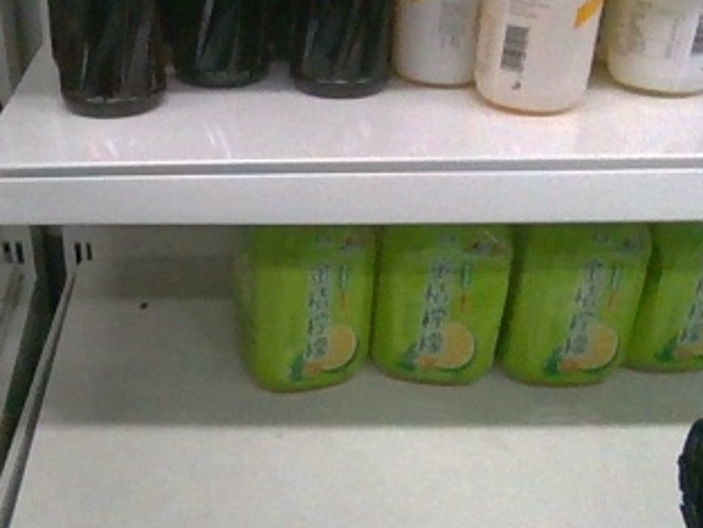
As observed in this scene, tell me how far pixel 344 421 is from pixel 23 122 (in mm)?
336

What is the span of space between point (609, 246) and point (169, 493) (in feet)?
1.20

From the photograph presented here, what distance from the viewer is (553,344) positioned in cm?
73.3

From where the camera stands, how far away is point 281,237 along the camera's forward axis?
2.144 feet

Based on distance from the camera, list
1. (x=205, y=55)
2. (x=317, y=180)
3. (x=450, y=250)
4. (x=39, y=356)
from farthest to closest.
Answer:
(x=39, y=356) → (x=450, y=250) → (x=205, y=55) → (x=317, y=180)

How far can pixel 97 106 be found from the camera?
0.53 meters

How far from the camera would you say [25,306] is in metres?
0.83

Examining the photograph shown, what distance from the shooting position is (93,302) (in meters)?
0.83

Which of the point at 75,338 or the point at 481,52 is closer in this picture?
the point at 481,52

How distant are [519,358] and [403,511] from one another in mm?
174

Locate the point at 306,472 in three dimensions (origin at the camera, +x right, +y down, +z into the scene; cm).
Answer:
(-3.4, 15.1, 66.1)

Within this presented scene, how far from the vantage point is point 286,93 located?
57.7 cm

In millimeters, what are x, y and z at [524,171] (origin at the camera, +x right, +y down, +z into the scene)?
(90, -50, 505)

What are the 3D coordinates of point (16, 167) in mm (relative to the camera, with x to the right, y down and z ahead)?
(-181, -53, 471)

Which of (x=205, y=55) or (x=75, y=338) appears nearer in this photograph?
(x=205, y=55)

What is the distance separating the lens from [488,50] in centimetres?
55.0

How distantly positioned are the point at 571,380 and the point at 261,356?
0.25 metres

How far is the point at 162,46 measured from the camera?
0.54m

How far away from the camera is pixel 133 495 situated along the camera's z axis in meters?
0.63

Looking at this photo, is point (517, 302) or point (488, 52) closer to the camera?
point (488, 52)

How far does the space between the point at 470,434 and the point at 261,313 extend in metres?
0.18

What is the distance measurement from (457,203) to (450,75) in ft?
0.40

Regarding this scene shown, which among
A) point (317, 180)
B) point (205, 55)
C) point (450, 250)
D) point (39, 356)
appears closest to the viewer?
point (317, 180)
